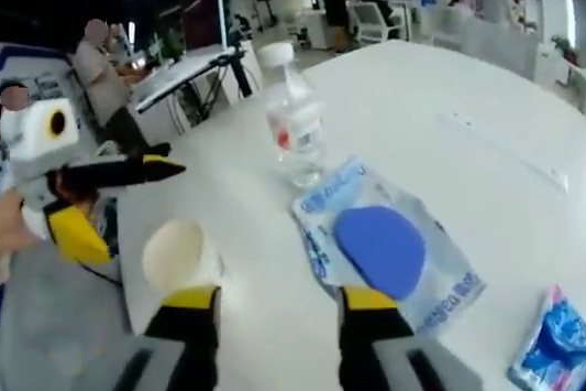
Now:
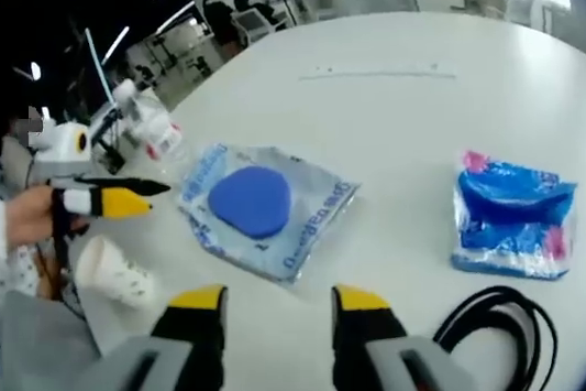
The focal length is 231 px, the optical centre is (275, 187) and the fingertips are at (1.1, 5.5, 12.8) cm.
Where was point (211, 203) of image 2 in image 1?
[338, 230]
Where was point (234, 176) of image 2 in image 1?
[370, 211]
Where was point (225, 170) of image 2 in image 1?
[359, 197]
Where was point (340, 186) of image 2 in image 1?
[470, 277]
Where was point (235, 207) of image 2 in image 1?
[366, 249]
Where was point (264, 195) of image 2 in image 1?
[399, 250]
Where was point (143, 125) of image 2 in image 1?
[290, 108]
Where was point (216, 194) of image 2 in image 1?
[345, 222]
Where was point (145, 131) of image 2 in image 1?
[289, 116]
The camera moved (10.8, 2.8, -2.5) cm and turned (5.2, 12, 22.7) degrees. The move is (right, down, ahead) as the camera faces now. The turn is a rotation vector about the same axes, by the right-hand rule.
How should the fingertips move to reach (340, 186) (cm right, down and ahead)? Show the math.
Match in image 1: (470, 277)
Lens distortion: too large to triangulate
Depth by eye ≈ 19.8 cm
Right of the camera ≈ 5.7 cm
Down from the camera ≈ 0.0 cm
Offset = (right, down, depth) - fingertips = (5.7, 0.0, 19.8) - (1.1, 5.5, 12.8) = (4.6, -5.5, 7.0) cm
Between the fingers? no
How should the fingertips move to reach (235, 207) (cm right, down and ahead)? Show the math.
Match in image 1: (366, 249)
Lens distortion: too large to triangulate
Depth by eye ≈ 23.9 cm
Right of the camera = (x - centre x) × depth / focal length = (235 - 275) × 23.9 / 231 = -4.1 cm
Down from the camera = (y - centre y) × depth / focal length = (207 - 187) × 23.9 / 231 = 2.1 cm
Offset = (right, down, depth) - fingertips = (-4.1, 2.1, 23.9) - (1.1, 5.5, 12.8) = (-5.2, -3.4, 11.1) cm
Between the fingers? no
